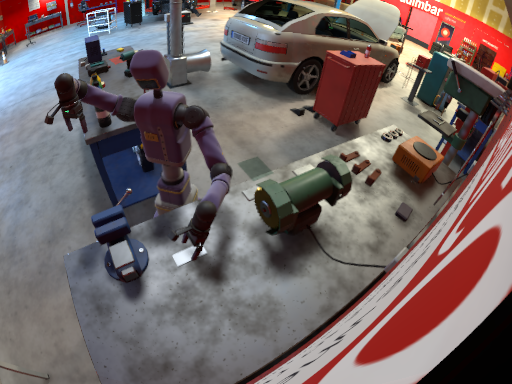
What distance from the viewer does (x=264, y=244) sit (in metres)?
0.96

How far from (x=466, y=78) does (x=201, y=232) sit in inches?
82.40

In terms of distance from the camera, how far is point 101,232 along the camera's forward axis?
0.73 m

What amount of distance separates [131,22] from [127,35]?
4.629 ft

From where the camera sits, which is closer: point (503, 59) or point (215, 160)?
point (215, 160)

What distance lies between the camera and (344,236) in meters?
1.02

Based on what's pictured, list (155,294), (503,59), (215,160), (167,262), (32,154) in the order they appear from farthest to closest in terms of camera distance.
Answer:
(503,59) → (32,154) → (215,160) → (167,262) → (155,294)

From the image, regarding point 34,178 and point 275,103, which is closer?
point 34,178

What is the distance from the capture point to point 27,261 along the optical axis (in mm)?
1535

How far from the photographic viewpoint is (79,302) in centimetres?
69.4

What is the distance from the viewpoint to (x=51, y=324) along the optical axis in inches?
50.02

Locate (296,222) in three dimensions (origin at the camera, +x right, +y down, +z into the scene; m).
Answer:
(0.145, 0.109, 0.927)

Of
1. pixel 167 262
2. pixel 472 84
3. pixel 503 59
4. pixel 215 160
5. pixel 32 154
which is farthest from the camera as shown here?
pixel 503 59

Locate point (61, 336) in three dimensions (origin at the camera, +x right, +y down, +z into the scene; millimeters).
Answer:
(-1317, 978, 1237)

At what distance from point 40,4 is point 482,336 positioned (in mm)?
16137

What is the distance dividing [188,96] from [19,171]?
99.08 inches

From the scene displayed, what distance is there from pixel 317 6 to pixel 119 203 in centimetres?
418.0

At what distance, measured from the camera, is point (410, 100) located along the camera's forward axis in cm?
456.9

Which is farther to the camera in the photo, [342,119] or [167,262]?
[342,119]

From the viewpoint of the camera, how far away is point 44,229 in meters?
1.77

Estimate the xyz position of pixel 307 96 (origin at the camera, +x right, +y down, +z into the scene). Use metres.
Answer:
(0.816, -1.513, 3.912)

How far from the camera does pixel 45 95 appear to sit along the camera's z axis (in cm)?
347.6

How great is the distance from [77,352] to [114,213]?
4.118 feet
